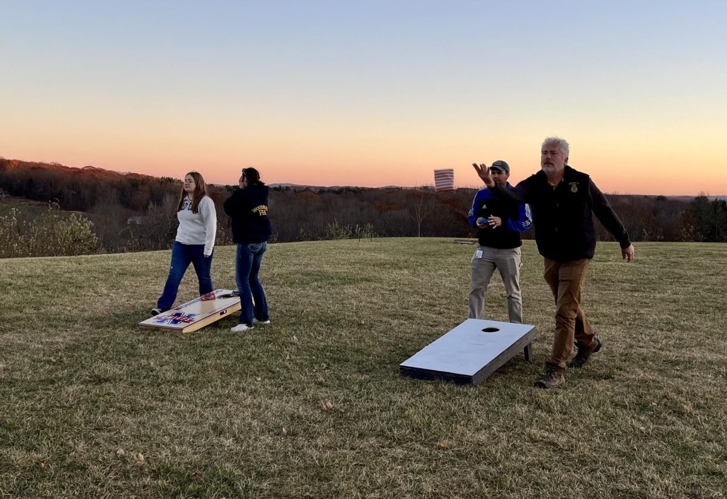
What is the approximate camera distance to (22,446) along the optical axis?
3365 millimetres

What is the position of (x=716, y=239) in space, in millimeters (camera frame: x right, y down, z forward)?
(35034, -992, 53125)

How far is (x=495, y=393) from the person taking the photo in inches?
171

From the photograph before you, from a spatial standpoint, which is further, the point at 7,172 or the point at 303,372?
the point at 7,172

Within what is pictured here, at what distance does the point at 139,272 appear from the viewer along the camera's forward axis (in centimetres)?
1151

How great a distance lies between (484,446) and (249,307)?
3855mm

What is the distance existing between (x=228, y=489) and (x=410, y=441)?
1210mm

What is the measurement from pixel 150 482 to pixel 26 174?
250ft

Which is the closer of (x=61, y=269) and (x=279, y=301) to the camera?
(x=279, y=301)

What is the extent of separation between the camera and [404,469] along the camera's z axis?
3148 millimetres

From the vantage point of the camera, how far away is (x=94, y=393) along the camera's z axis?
4.32 meters

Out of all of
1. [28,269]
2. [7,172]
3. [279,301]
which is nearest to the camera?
[279,301]

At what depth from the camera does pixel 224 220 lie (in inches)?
2052

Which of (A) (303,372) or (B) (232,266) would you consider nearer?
(A) (303,372)

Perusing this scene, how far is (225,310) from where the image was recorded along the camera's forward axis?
686 centimetres

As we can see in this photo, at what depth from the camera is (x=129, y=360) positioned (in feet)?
17.3

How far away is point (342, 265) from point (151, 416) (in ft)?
31.7

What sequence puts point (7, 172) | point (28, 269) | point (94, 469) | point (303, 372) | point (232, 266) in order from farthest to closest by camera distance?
point (7, 172), point (232, 266), point (28, 269), point (303, 372), point (94, 469)

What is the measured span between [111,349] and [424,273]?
8002mm

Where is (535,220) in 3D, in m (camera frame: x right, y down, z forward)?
(1.51, -0.25, 4.70)

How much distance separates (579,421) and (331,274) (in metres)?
8.40

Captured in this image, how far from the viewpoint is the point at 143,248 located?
4175 cm

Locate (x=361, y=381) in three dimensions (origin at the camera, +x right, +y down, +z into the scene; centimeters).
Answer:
(-2, 117, 474)
